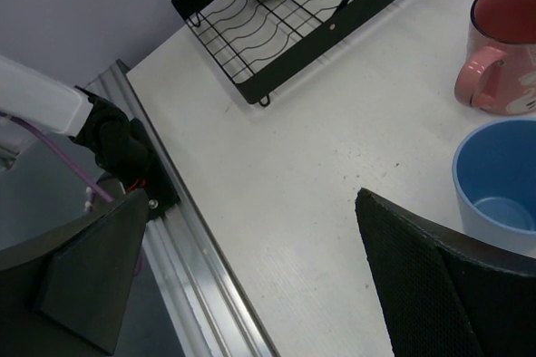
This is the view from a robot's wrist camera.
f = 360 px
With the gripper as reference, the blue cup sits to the right.
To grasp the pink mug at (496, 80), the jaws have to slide right.
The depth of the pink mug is 33 centimetres.
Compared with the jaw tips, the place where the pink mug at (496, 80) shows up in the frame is higher.
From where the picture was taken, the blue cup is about 29 centimetres away.
